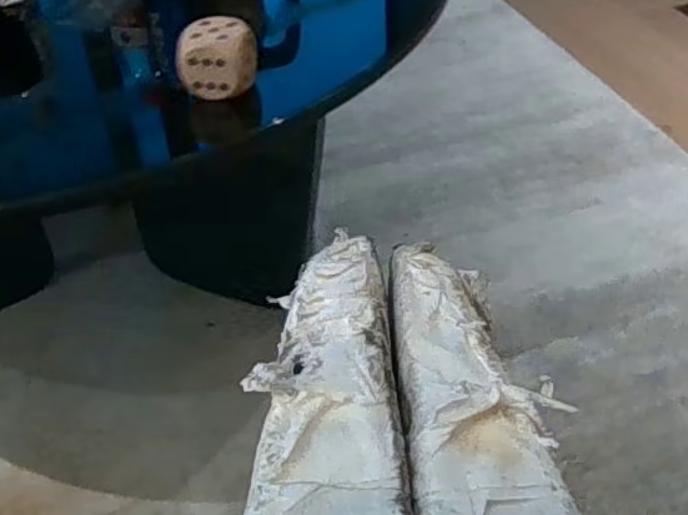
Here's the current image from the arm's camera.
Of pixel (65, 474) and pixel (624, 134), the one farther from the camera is pixel (624, 134).
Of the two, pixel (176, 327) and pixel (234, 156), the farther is pixel (176, 327).
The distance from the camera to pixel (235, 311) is 108.0 centimeters.
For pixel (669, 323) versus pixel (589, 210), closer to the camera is pixel (669, 323).
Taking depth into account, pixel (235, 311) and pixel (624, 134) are 72.4 centimeters apart.
